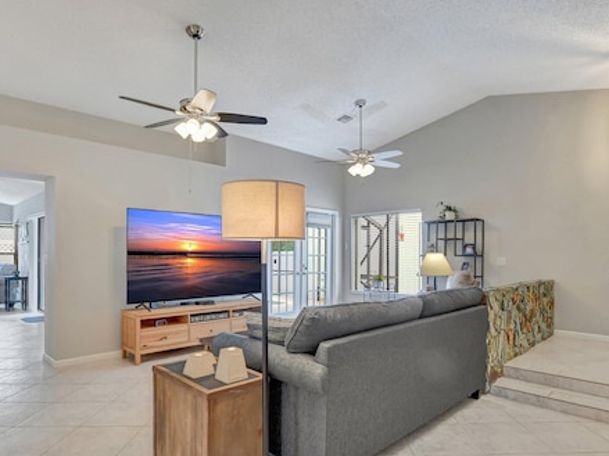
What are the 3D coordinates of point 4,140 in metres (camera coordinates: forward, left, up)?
(4.20, 2.97, 0.86)

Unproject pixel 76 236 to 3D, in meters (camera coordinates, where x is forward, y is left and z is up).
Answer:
(4.51, 2.48, -0.11)

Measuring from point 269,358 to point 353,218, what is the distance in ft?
17.8

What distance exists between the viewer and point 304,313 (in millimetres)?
2115

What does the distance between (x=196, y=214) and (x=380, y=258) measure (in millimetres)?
3472

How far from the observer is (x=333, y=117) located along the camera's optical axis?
5593 millimetres

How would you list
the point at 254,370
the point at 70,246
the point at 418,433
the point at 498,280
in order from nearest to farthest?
the point at 254,370
the point at 418,433
the point at 70,246
the point at 498,280

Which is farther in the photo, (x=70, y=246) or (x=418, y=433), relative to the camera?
(x=70, y=246)

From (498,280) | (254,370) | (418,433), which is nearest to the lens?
(254,370)

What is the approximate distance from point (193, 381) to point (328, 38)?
3.33 meters

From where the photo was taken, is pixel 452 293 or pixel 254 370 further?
pixel 452 293

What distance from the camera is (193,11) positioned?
3.33 metres

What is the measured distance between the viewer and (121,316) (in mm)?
4769

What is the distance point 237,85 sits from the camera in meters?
4.53

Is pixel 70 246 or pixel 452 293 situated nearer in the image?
pixel 452 293

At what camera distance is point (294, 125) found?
568 cm

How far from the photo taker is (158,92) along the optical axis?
4.46 metres

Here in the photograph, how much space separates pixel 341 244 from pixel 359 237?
368 mm

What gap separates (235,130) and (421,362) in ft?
14.2

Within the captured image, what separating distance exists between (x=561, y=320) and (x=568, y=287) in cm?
45

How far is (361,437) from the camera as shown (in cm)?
211

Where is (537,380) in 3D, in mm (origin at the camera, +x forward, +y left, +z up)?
(3374, -2118, -1387)

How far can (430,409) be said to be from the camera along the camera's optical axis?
2.65 m
